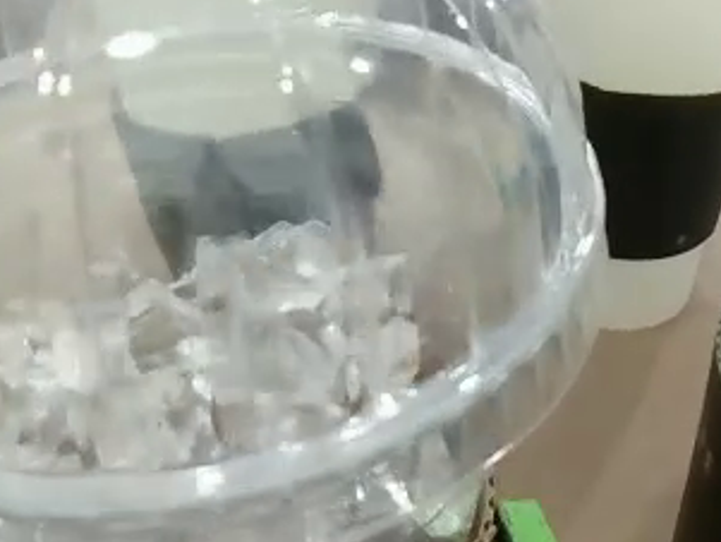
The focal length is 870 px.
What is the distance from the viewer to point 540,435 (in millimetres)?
249

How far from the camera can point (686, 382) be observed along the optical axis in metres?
0.263

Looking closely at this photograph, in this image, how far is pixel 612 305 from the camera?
0.280m

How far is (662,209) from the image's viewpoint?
0.821 ft

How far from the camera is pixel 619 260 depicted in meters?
0.267

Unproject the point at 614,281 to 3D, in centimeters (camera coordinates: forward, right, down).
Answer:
(27.4, 8.3, 0.4)

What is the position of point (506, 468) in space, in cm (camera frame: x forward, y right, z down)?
(24.0, 4.2, 5.6)

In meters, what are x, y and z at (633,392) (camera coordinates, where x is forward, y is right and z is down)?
(0.262, 0.086, 0.038)

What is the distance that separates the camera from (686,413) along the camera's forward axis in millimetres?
253

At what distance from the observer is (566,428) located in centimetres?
25.1

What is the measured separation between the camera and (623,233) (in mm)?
257

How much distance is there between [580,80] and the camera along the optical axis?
0.761 feet
